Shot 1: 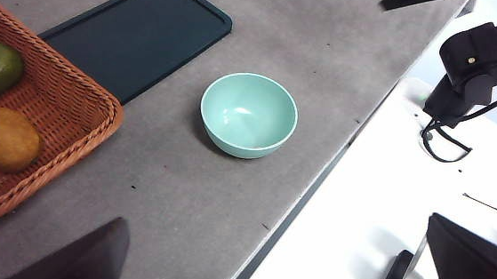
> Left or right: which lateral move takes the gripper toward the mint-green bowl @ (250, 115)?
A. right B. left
B. left
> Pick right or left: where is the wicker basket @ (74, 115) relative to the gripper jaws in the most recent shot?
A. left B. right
A. left
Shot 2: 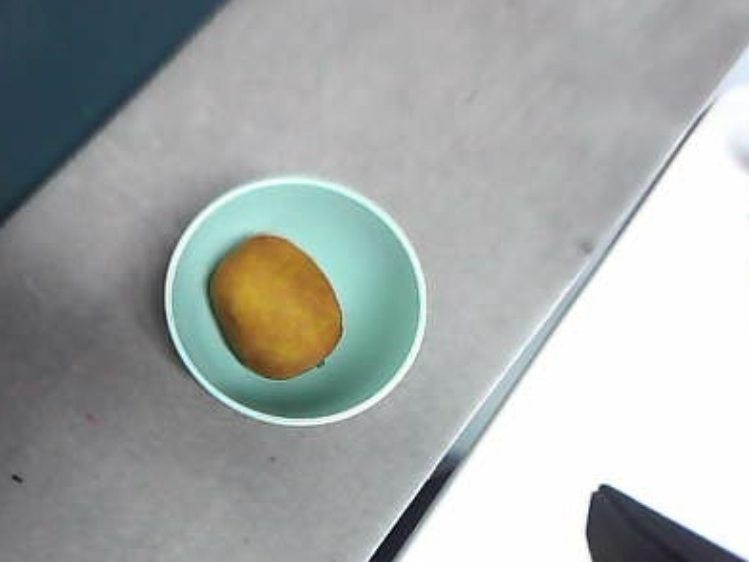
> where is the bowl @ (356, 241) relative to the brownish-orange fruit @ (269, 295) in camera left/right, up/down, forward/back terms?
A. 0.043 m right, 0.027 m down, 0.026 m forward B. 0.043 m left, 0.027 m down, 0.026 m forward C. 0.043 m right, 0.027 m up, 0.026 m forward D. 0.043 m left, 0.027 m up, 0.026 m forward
C. 0.043 m right, 0.027 m up, 0.026 m forward
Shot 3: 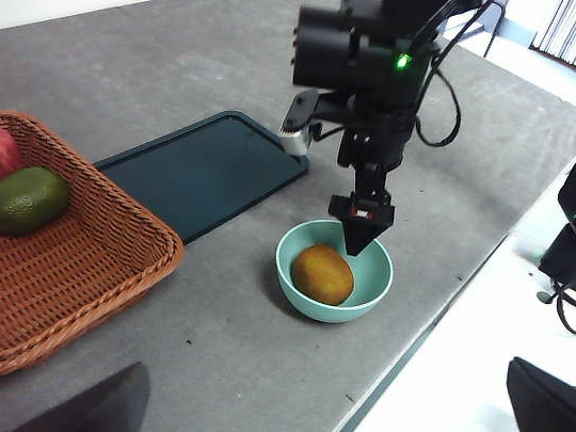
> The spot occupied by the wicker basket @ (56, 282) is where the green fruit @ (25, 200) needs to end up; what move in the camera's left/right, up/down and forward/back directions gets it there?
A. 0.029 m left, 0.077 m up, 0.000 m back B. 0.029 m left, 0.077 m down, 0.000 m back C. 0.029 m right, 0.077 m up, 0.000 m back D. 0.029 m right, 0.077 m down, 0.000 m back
D. 0.029 m right, 0.077 m down, 0.000 m back
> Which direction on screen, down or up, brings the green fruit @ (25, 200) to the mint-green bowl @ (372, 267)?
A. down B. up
A. down
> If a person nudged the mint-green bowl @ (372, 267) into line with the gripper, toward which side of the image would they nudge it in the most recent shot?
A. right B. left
B. left
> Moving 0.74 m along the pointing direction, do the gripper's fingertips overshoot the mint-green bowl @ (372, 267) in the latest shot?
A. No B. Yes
B. Yes
